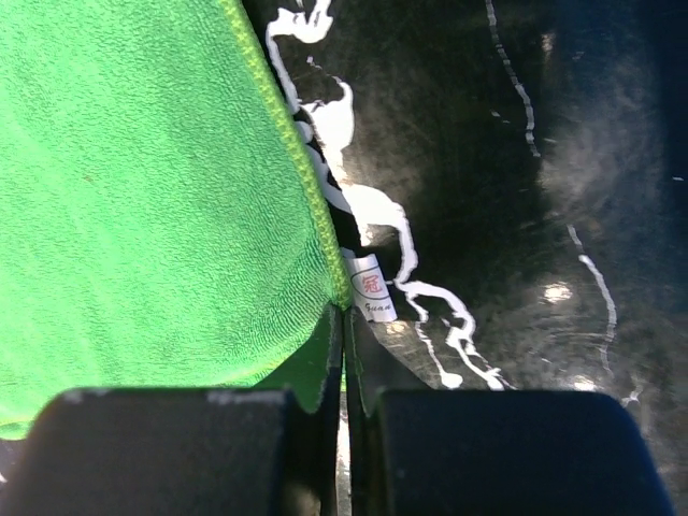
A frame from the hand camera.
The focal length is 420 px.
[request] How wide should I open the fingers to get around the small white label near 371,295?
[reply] 1.2 centimetres
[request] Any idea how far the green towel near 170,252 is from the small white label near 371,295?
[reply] 7.6 centimetres
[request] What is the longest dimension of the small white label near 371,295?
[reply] 2.5 centimetres
